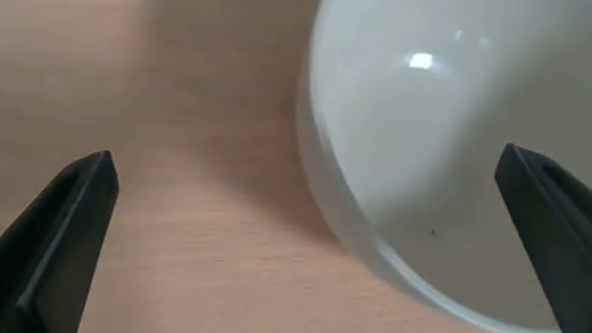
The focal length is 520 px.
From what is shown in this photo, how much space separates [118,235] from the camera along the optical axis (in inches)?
6.54

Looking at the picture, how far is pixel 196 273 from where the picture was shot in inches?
6.71

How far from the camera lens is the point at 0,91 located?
16.8 centimetres

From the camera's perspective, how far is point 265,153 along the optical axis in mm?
194

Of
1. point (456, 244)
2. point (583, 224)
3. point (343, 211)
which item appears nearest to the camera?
point (583, 224)

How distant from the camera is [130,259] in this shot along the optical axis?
0.165 metres

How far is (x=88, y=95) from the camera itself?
17.8cm

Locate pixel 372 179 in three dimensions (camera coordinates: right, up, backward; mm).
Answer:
(29, -5, -206)

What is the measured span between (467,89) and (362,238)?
0.368ft

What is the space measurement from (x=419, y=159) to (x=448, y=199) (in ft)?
0.065

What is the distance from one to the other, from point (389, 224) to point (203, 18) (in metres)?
0.108

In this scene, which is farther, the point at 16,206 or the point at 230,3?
the point at 230,3

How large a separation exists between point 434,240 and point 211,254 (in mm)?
87

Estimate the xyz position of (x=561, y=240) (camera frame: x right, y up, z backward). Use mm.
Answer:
(51, -14, -101)

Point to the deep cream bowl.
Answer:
(495, 151)

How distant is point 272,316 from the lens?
175 millimetres

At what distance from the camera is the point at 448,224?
20.9 centimetres
